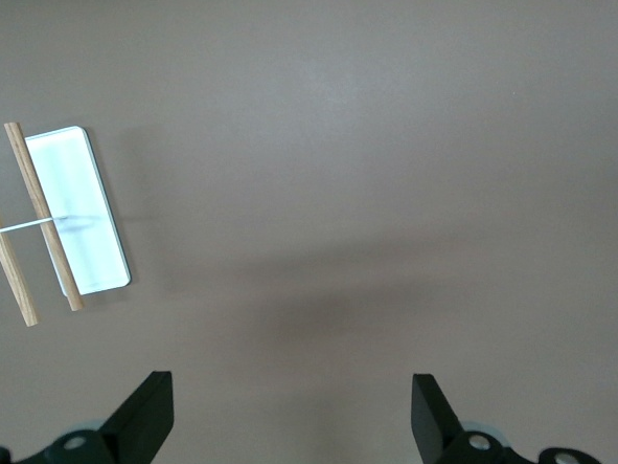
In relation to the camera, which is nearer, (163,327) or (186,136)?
(186,136)

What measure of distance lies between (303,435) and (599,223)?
1.807ft

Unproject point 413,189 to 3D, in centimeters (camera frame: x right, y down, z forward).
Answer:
(14.8, -6.1, 57.0)

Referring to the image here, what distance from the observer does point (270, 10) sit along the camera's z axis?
537mm

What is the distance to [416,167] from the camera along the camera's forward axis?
564mm

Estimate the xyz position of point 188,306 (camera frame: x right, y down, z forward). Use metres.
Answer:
(-0.183, 0.113, 0.622)

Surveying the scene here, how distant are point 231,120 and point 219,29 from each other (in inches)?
4.74

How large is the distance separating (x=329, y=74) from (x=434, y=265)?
0.308m

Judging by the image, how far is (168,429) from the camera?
0.146 meters

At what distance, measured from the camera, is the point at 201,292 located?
617 millimetres

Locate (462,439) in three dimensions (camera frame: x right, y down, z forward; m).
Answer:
(0.041, 0.055, 0.107)

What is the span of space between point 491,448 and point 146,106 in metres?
0.590

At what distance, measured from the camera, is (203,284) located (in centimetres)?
61.4

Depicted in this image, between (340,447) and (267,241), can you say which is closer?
(267,241)

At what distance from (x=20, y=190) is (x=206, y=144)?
28.9 centimetres

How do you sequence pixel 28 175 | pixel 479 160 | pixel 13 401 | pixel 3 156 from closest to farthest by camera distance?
pixel 28 175, pixel 479 160, pixel 3 156, pixel 13 401

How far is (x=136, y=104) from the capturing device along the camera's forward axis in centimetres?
57.0

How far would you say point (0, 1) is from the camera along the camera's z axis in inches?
21.83

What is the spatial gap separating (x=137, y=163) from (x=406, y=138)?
383 mm

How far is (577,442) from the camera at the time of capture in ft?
2.063

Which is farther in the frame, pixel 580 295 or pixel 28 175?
pixel 580 295

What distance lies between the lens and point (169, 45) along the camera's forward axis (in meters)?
0.552

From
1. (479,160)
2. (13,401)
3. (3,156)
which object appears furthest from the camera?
(13,401)
